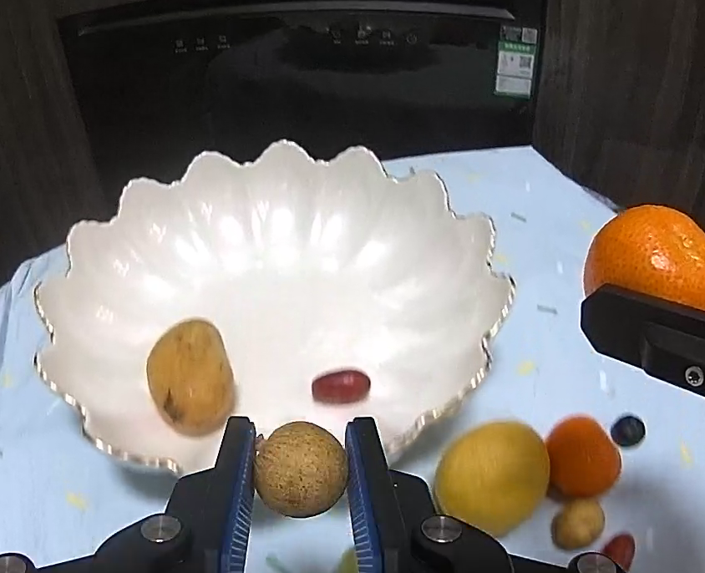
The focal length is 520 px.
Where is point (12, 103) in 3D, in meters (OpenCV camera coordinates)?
(-0.418, -0.236, 0.510)

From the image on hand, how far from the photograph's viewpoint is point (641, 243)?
11.8 cm

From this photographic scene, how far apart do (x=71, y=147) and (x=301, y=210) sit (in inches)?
17.63

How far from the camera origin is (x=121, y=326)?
1.016 ft

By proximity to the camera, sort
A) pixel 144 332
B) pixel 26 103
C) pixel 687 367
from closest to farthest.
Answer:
pixel 687 367
pixel 144 332
pixel 26 103

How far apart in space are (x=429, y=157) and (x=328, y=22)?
7.33 inches

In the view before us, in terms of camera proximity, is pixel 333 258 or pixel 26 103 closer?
pixel 333 258

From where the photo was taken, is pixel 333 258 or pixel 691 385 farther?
pixel 333 258

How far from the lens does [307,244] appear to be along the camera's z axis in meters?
0.390

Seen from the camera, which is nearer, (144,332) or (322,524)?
(322,524)

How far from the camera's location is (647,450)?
10.28 inches

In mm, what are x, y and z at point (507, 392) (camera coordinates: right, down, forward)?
(96, 64, 301)

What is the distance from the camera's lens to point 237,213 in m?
0.384

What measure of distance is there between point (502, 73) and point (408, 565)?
557 millimetres

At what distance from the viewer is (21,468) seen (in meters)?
0.241

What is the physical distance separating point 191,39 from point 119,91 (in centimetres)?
12.7

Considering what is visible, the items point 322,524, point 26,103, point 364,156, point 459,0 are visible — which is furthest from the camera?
point 26,103

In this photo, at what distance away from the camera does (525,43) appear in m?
0.497

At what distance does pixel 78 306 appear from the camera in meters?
0.286

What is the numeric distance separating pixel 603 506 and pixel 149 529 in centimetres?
25.1

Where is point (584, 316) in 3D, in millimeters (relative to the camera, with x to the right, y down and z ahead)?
(60, 7, 123)

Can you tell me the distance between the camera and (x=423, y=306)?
0.335 meters

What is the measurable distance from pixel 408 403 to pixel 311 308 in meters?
0.105
